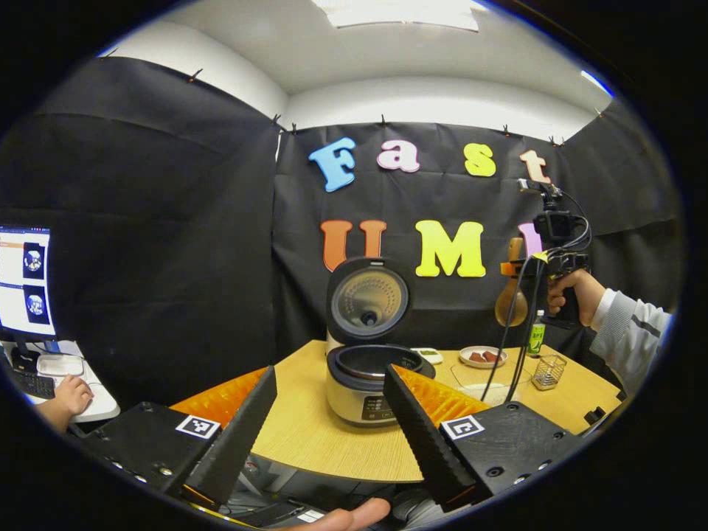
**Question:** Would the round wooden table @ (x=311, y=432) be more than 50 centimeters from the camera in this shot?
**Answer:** No.

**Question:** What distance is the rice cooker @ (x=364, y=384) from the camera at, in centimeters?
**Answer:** 36.0 centimeters.

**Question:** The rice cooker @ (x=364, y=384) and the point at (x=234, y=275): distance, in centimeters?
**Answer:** 77.2 centimeters.

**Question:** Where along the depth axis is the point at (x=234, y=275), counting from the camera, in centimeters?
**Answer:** 89.8 centimeters.

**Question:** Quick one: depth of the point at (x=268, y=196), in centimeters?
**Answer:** 106.2 centimeters.

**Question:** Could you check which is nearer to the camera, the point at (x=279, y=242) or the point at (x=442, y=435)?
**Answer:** The point at (x=442, y=435).

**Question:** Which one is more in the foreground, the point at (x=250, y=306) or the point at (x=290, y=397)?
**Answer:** The point at (x=290, y=397).

